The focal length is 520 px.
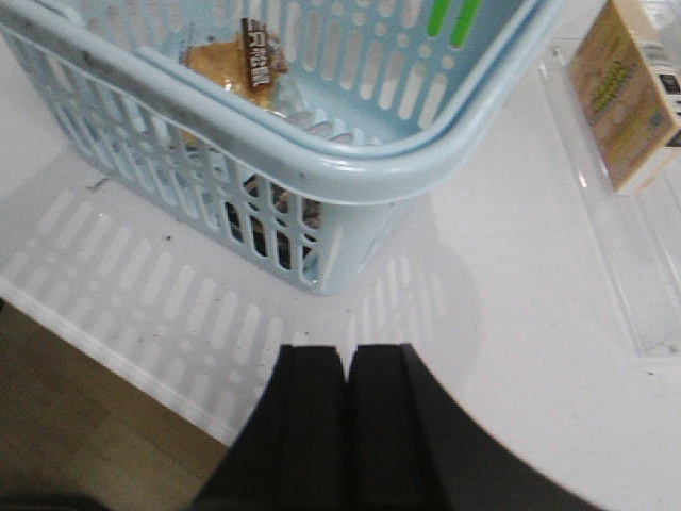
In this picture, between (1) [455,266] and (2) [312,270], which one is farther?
(1) [455,266]

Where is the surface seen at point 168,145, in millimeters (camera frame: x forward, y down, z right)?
(308, -57, -99)

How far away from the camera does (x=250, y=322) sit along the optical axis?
1.194 ft

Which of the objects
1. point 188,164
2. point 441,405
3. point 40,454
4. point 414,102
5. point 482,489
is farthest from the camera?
point 40,454

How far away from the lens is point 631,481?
1.097ft

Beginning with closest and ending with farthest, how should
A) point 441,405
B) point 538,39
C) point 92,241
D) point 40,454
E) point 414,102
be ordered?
1. point 441,405
2. point 538,39
3. point 92,241
4. point 414,102
5. point 40,454

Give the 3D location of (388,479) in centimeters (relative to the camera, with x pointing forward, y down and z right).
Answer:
(7.6, 3.4, 0.7)

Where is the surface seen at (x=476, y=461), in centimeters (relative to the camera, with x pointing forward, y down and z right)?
(7.4, 3.1, 2.0)

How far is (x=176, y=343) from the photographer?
35.1 cm

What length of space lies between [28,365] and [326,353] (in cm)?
120.1

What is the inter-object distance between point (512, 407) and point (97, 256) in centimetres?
30.7

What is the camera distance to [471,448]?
0.078 metres

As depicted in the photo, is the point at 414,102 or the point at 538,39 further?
the point at 414,102

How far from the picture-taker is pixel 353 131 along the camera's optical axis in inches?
17.89

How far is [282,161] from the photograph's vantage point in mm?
203

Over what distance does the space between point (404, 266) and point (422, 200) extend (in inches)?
2.55

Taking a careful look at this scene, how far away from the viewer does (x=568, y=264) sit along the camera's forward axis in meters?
0.413

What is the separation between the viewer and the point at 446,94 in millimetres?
391

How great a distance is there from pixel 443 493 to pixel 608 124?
0.460m

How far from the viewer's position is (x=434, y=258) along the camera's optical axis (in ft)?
1.326

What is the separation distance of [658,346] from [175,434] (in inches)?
36.47

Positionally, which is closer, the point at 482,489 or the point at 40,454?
the point at 482,489

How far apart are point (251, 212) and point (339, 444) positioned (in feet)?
0.757
